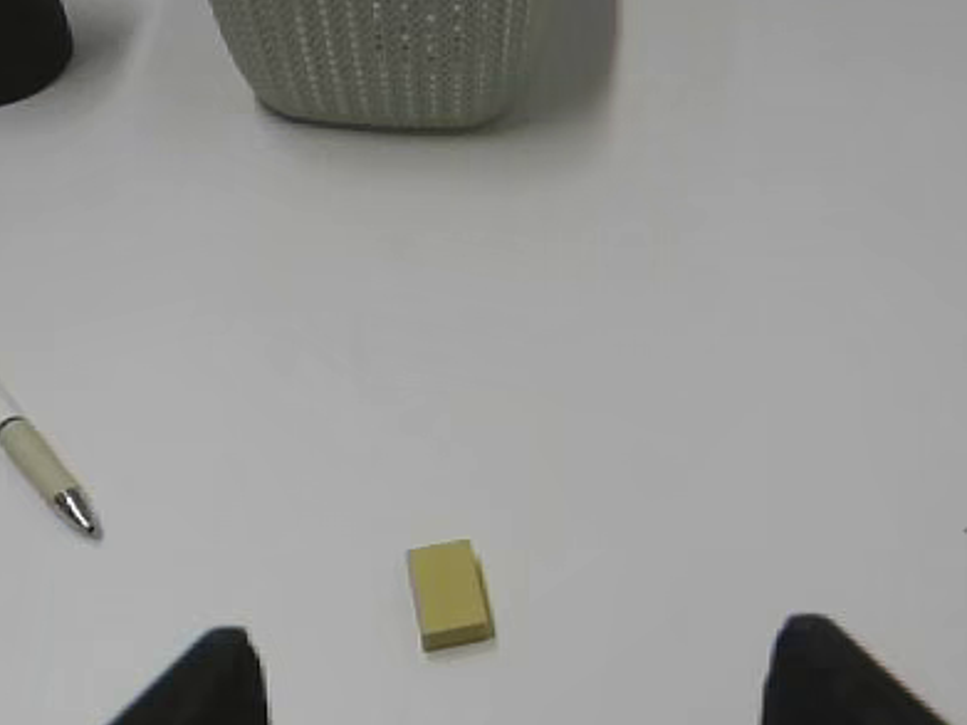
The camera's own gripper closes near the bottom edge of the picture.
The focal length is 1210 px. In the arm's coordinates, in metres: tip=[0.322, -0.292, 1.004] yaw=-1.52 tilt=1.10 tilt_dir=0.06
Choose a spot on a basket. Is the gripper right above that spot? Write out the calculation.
Basket: pixel (394, 28)
Where the gripper would land: below the picture
Gap right in the picture ~ -0.044 m
Gap up in the picture ~ 0.375 m
Picture right, in the arm's axes = (cos(yaw), sin(yaw)) = (cos(-1.52), sin(-1.52)) = (0.051, -0.999)
Picture up, in the arm's axes = (-sin(yaw), cos(yaw)) = (0.999, 0.051)
Move = gap right * picture right + gap up * picture up = -0.044 * (0.051, -0.999) + 0.375 * (0.999, 0.051) = (0.372, 0.063) m
New position = tip + move = (0.322, -0.292) + (0.372, 0.063) = (0.694, -0.229) m
Distance to move = sqrt(0.372**2 + 0.063**2) = 0.377 m
Lined up (within 0.02 m)? 0.377 >= 0.02, so no
